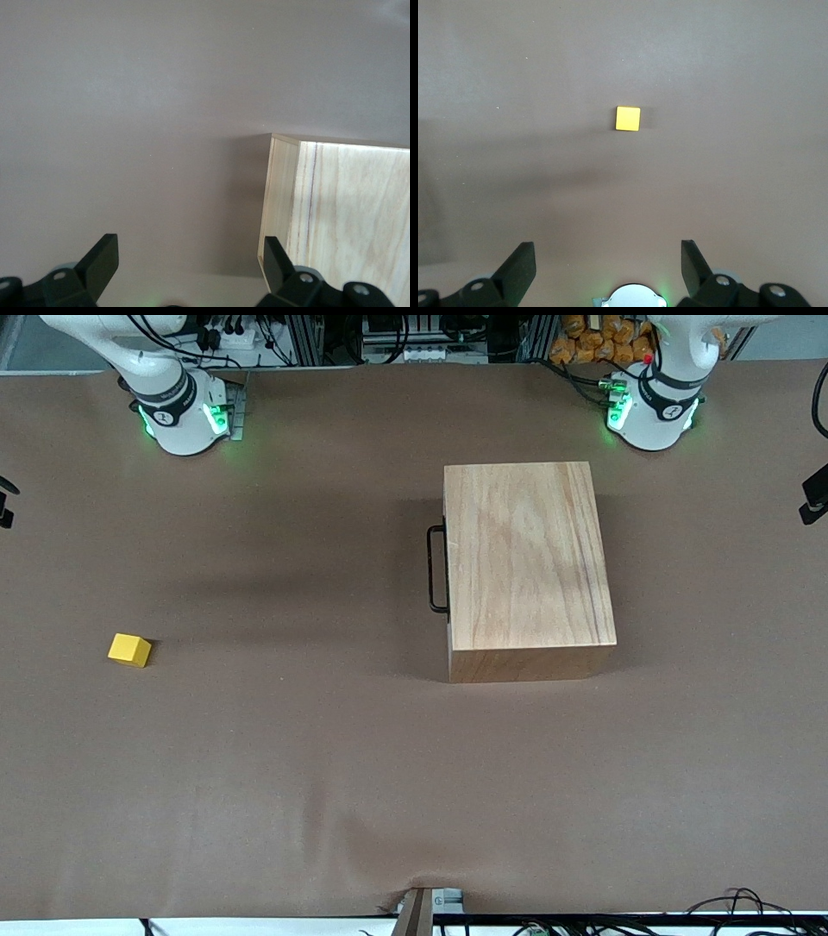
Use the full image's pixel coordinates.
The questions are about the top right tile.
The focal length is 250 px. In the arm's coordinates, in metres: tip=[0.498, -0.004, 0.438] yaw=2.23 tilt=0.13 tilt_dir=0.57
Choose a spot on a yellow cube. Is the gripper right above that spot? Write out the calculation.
Yellow cube: pixel (627, 119)
Spot straight below the gripper: (620, 134)
Error right in the image ≈ 0.018 m
Error up in the image ≈ 0.041 m
Image right, in the arm's axes = (cos(yaw), sin(yaw)) = (cos(2.23), sin(2.23)) = (-0.612, 0.790)
Image up, in the arm's axes = (-sin(yaw), cos(yaw)) = (-0.790, -0.612)
Move = error right × image right + error up × image up = 0.018 × (-0.612, 0.790) + 0.041 × (-0.790, -0.612) = (-0.043, -0.011) m
Target = tip + move = (0.498, -0.004) + (-0.043, -0.011) = (0.455, -0.015) m
Distance to move = √((-0.043)² + (-0.011)²) = 0.044 m
Lined up (within 0.02 m)? 0.044 ≥ 0.02, so no
